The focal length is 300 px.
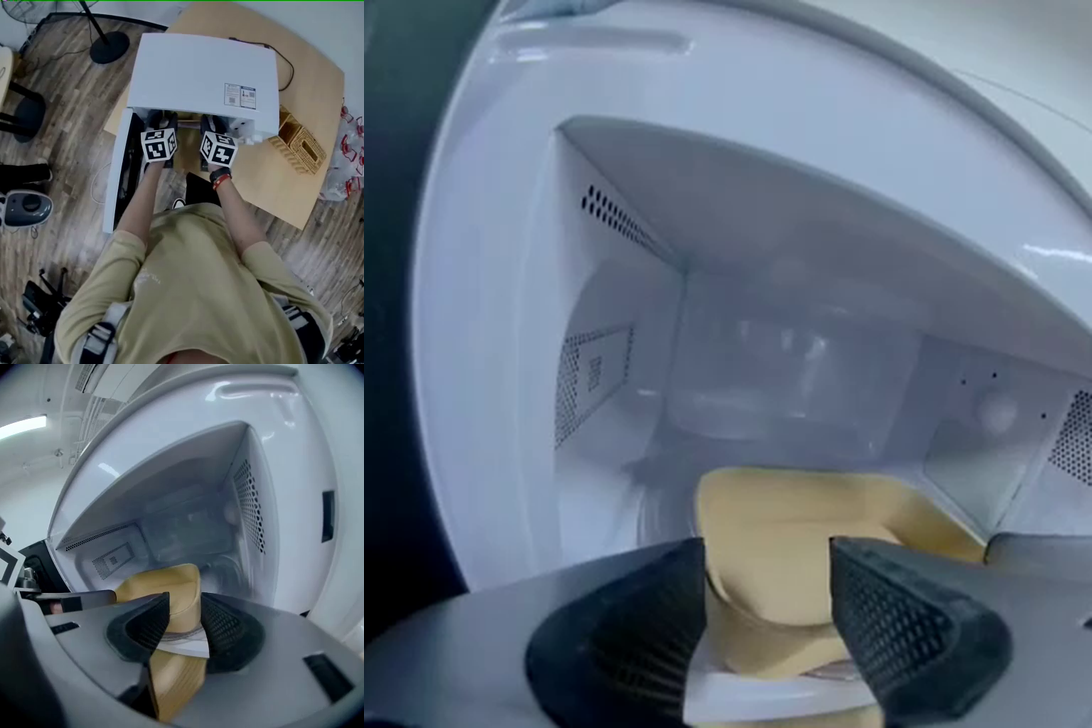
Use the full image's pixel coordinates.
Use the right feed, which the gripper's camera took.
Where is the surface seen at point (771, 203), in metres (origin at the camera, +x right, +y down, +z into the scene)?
(0.010, -0.038, 0.067)

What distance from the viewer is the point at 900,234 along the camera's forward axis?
5.8cm

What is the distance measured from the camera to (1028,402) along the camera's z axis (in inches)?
6.49

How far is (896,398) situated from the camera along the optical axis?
332mm

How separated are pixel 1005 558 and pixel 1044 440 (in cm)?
9.5

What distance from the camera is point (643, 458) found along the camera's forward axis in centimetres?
25.4

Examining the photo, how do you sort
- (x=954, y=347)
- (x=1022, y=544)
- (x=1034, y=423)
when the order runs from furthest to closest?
1. (x=954, y=347)
2. (x=1034, y=423)
3. (x=1022, y=544)

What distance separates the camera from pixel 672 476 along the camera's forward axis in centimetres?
24.5

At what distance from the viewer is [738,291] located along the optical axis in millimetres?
304

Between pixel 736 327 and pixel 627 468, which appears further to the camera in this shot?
pixel 736 327

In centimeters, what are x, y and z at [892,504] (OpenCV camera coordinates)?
(10.3, 8.9, 16.1)

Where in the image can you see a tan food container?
(781, 563)

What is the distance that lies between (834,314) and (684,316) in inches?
6.21

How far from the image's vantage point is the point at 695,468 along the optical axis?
0.873 ft

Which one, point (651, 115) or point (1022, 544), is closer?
point (651, 115)

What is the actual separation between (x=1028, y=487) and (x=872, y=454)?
201 mm

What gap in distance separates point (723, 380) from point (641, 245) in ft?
0.709

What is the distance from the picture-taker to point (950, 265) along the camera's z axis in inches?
2.54
